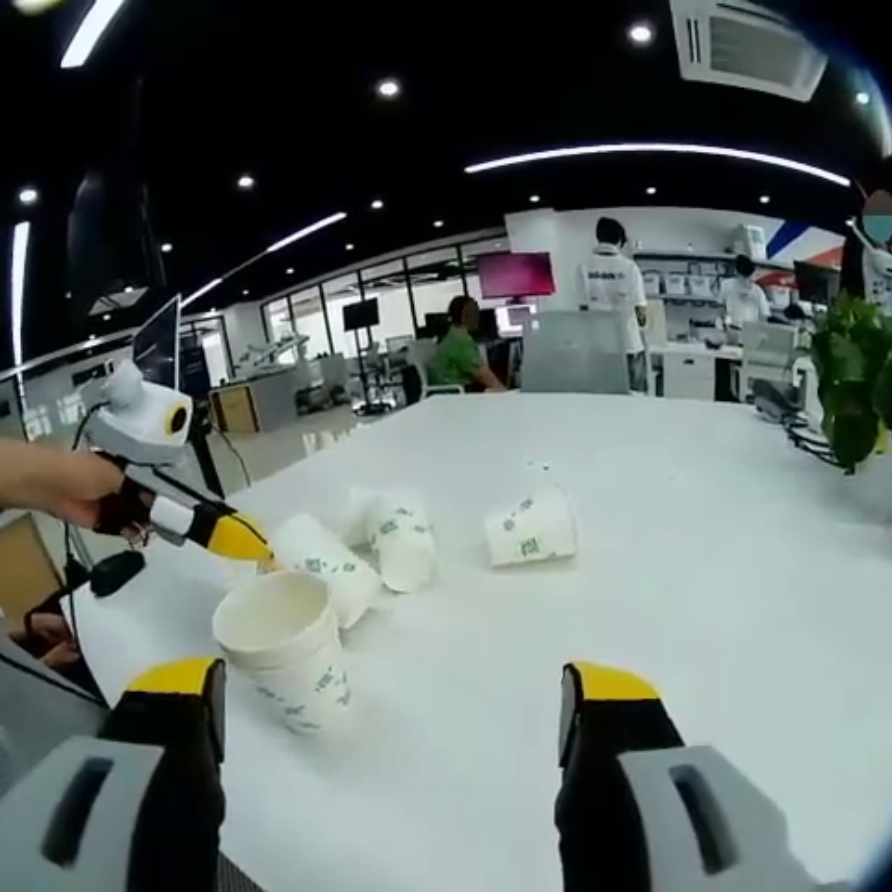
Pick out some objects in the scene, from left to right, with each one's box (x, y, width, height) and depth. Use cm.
- black computer mouse: [89, 550, 56, 48], 44.6 cm
- wooden cabinet: [210, 385, 50, 48], 492.8 cm
- white paper cup: [212, 571, 139, 163], 22.0 cm
- white paper cup: [269, 515, 112, 115], 29.4 cm
- black monitor: [344, 299, 35, 32], 436.6 cm
- white paper cup: [368, 492, 69, 101], 35.8 cm
- black monitor: [418, 312, 32, 28], 453.1 cm
- monitor with pink screen: [478, 253, 76, 44], 266.1 cm
- white paper cup: [485, 487, 93, 80], 33.4 cm
- gray mesh chair: [520, 310, 110, 84], 144.3 cm

